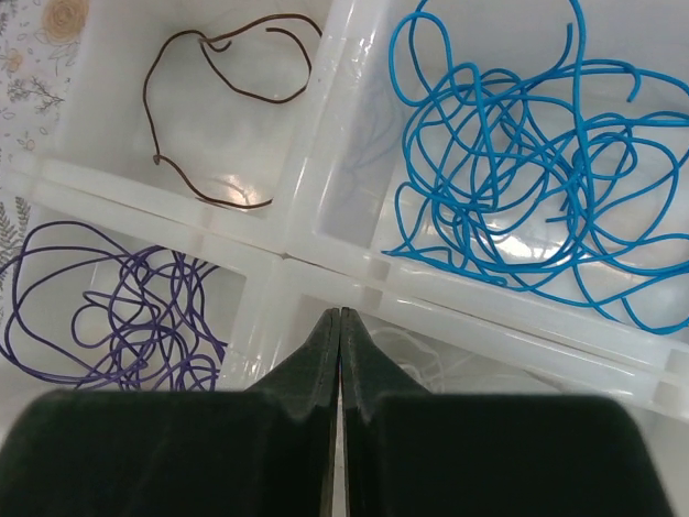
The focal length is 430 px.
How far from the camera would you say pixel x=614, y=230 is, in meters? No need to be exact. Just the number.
0.19

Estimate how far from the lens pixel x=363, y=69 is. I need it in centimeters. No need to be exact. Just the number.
15

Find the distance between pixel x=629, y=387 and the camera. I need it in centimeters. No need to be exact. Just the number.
12

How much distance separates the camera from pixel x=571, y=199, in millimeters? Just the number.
186

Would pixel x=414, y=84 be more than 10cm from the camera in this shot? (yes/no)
yes

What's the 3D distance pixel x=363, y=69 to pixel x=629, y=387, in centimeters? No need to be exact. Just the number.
13

